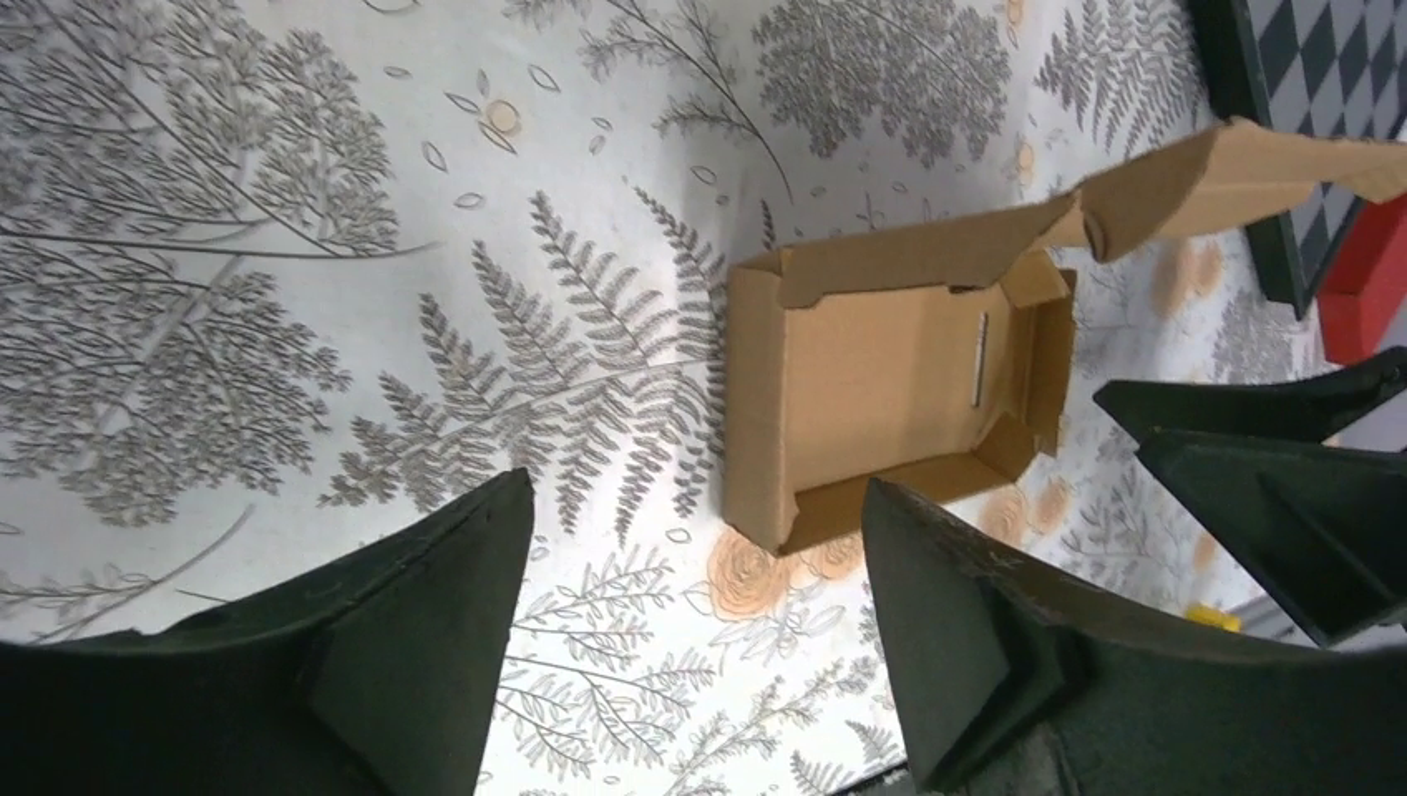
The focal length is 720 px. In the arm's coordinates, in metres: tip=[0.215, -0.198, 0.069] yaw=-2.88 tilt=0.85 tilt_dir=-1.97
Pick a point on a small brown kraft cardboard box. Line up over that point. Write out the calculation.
Small brown kraft cardboard box: at (896, 373)
Going straight down, the gripper lands at: (573, 431)
Gap right in the picture: about 0.128 m
Gap up in the picture: about 0.003 m
Picture right, in the arm's axes = (cos(yaw), sin(yaw)) = (cos(-2.88), sin(-2.88)) = (-0.966, -0.259)
Picture up, in the arm's axes = (-sin(yaw), cos(yaw)) = (0.259, -0.966)
Move = gap right * picture right + gap up * picture up = 0.128 * (-0.966, -0.259) + 0.003 * (0.259, -0.966) = (-0.123, -0.036) m
Target = tip + move = (0.215, -0.198) + (-0.123, -0.036) = (0.092, -0.234) m
Distance to move = sqrt((-0.123)^2 + (-0.036)^2) = 0.128 m
Lined up already (within 0.02 m)? 0.128 >= 0.02, so no
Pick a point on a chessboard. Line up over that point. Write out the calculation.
Chessboard: at (1301, 57)
Going straight down, the gripper lands at: (573, 431)
Gap right in the picture: about 0.390 m
Gap up in the picture: about 0.142 m
Picture right, in the arm's axes = (cos(yaw), sin(yaw)) = (cos(-2.88), sin(-2.88)) = (-0.966, -0.259)
Picture up, in the arm's axes = (-sin(yaw), cos(yaw)) = (0.259, -0.966)
Move = gap right * picture right + gap up * picture up = 0.390 * (-0.966, -0.259) + 0.142 * (0.259, -0.966) = (-0.340, -0.238) m
Target = tip + move = (0.215, -0.198) + (-0.340, -0.238) = (-0.125, -0.436) m
Distance to move = sqrt((-0.340)^2 + (-0.238)^2) = 0.415 m
Lined up already (within 0.02 m)? 0.415 >= 0.02, so no
